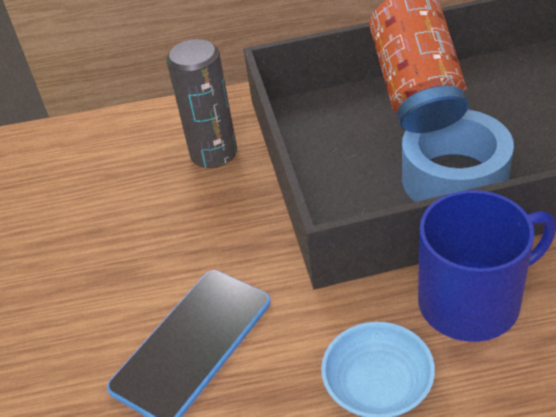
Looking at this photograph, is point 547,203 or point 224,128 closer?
point 547,203

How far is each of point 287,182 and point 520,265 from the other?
0.741ft

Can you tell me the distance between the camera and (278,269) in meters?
0.73

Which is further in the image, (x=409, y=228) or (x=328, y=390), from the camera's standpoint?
(x=409, y=228)

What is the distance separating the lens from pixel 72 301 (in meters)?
0.73

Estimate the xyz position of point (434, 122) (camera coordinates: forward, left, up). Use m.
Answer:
(0.756, -0.153, 0.084)

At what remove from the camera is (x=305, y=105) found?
90.5 centimetres

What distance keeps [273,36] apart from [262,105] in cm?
46.7

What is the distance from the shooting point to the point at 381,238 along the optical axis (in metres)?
0.69

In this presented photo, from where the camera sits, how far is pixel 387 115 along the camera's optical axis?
2.878 feet

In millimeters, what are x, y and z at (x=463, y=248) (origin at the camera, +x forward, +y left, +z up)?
(699, -168, -36)

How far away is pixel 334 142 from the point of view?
852 mm

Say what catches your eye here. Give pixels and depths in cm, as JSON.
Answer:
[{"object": "can", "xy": [202, 102], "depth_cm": 78.2}, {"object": "phone", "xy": [188, 347], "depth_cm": 67.2}, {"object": "jar", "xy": [419, 64], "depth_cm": 72.7}]

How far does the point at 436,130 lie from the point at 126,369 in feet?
1.26

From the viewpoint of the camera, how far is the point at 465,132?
795 millimetres

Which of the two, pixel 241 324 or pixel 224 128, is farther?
pixel 224 128

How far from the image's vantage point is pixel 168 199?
0.82 m

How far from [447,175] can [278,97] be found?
270 mm
